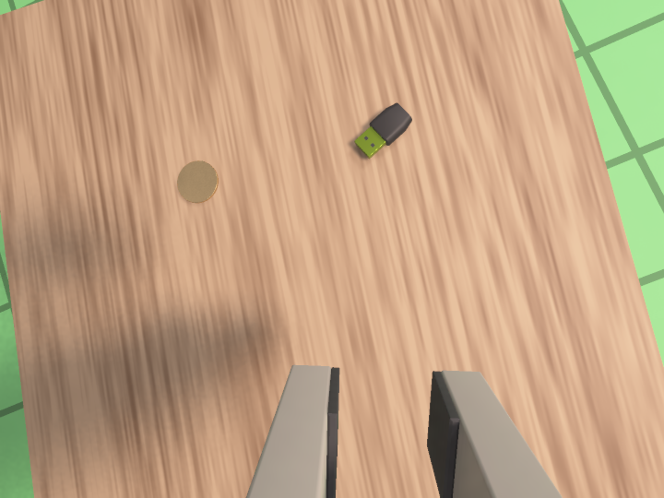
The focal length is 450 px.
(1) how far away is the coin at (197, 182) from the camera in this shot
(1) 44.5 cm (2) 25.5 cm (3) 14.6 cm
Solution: (2) 25.5 cm
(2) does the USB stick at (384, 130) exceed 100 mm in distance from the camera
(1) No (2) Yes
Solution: (2) Yes
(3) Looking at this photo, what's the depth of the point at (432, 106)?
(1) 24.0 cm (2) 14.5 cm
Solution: (1) 24.0 cm
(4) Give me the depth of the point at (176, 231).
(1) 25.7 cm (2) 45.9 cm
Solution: (1) 25.7 cm
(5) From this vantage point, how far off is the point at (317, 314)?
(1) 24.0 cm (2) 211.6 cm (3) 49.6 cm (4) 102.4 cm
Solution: (1) 24.0 cm
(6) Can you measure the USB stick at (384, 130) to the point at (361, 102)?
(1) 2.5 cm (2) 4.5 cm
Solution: (1) 2.5 cm
